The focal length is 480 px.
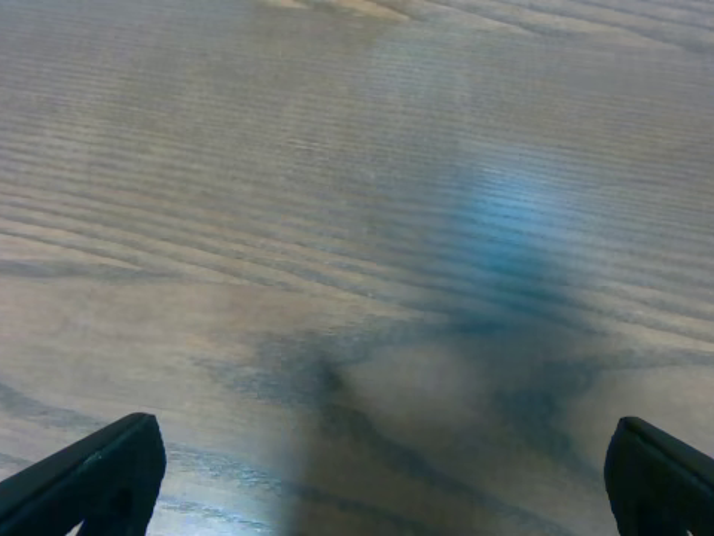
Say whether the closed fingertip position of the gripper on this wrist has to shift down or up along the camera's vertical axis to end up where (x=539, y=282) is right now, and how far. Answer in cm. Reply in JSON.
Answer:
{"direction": "up", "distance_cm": 2.8}

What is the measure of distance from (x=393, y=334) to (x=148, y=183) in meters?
0.142

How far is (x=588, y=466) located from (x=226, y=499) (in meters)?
0.137

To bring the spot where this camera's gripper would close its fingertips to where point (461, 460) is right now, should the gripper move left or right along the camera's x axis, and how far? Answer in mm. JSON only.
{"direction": "right", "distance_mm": 36}

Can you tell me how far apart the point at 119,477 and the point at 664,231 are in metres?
0.235

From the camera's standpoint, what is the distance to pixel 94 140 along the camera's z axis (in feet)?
0.834

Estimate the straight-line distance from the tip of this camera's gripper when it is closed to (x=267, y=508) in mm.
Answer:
106

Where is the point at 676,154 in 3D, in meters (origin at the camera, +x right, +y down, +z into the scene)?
(0.163, -0.058, 0.238)

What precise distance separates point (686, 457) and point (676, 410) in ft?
0.458

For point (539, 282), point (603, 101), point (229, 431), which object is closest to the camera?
point (229, 431)

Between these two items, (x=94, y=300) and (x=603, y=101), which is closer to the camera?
(x=94, y=300)

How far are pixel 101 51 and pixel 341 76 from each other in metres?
0.140

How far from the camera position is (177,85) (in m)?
0.269

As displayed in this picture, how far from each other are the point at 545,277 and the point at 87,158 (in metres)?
0.232

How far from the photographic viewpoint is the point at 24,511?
0.063 meters

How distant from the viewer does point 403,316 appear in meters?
0.207

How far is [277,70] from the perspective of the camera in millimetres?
271

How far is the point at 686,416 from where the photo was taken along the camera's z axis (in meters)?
0.184

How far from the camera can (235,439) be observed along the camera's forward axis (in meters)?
0.189

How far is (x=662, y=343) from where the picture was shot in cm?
19.7

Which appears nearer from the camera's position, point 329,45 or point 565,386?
point 565,386

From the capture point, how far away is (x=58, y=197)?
24.0 centimetres

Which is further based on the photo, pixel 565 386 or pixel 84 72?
pixel 84 72

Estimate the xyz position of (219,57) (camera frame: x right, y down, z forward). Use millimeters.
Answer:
(-78, -120, 277)

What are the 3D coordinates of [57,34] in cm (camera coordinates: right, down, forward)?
(-17.5, -13.6, 28.9)

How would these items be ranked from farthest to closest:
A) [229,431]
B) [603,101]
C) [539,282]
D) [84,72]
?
[84,72] > [603,101] > [539,282] > [229,431]

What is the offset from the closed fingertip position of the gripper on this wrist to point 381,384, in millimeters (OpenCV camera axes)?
(6, 13, 100)
